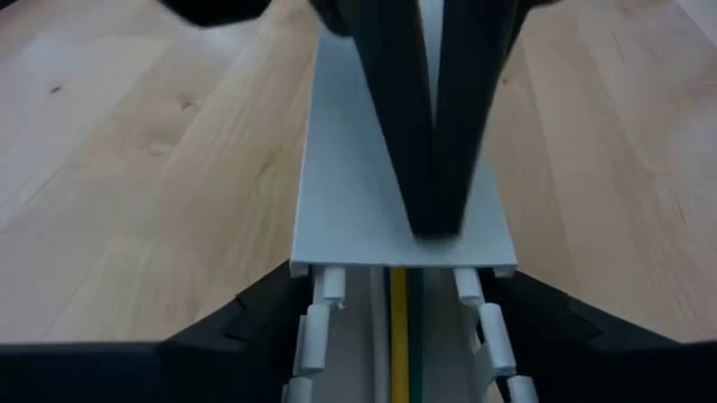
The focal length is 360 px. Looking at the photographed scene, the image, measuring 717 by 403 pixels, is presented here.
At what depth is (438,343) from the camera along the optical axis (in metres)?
0.116

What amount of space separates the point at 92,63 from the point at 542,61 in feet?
0.866

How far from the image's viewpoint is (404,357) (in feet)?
0.356

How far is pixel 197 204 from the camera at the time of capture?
14.5 cm

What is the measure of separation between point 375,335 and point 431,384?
0.022 meters

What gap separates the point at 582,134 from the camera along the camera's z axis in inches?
7.10

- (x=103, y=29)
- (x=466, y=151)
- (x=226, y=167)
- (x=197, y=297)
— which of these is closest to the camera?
(x=466, y=151)

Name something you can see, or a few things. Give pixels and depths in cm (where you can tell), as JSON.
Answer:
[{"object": "flat white lid", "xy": [359, 168], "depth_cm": 9.5}, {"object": "cables", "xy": [399, 325]}]

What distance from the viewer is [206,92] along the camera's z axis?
0.621 feet

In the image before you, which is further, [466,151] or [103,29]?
[103,29]

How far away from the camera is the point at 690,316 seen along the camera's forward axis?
0.123 m

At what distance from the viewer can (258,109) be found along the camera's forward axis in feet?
0.598

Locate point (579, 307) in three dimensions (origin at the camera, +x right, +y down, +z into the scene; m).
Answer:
(0.043, 0.020, 0.070)

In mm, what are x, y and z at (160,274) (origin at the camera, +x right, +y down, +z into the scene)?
(-70, 24, 126)

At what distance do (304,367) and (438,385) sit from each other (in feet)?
0.189

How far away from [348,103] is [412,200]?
4.3cm

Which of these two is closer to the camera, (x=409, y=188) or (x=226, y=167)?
(x=409, y=188)

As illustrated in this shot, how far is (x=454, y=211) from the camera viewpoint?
8.2cm
